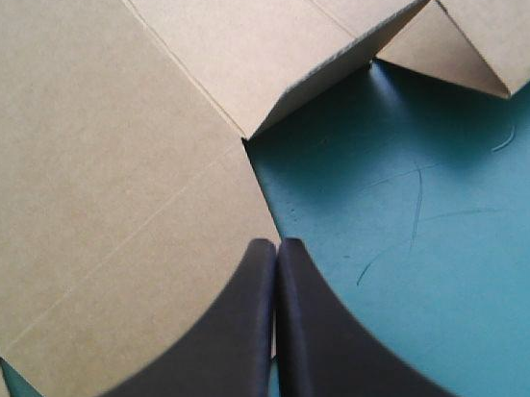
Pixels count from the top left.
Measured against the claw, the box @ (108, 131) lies left.
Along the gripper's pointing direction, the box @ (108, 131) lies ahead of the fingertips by 182 millimeters.
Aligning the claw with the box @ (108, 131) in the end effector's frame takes 104 millimeters to the left and 23 millimeters down.
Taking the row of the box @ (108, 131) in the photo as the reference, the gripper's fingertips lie below it.
